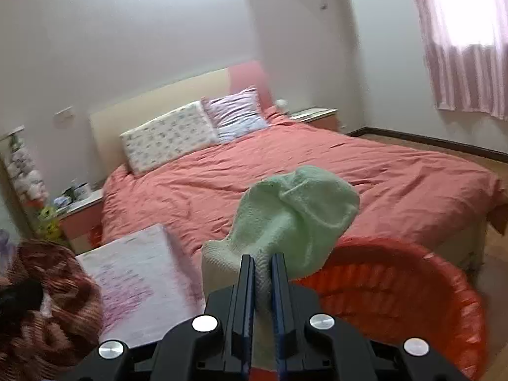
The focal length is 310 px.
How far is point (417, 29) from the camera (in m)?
2.103
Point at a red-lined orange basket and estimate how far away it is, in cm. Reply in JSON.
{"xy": [391, 289], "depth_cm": 37.4}
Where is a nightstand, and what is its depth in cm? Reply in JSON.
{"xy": [320, 117], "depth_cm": 247.8}
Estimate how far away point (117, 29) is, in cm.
196.5
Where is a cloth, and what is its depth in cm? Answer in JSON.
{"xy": [298, 213], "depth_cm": 14.1}
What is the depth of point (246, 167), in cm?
162.8
